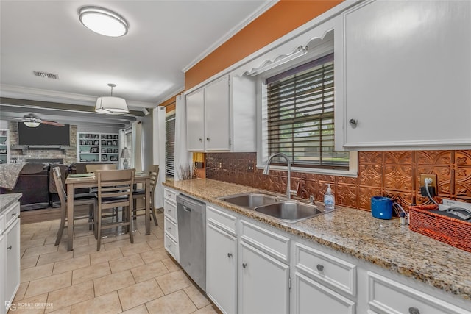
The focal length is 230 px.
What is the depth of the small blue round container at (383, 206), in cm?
129.1
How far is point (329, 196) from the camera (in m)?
1.540
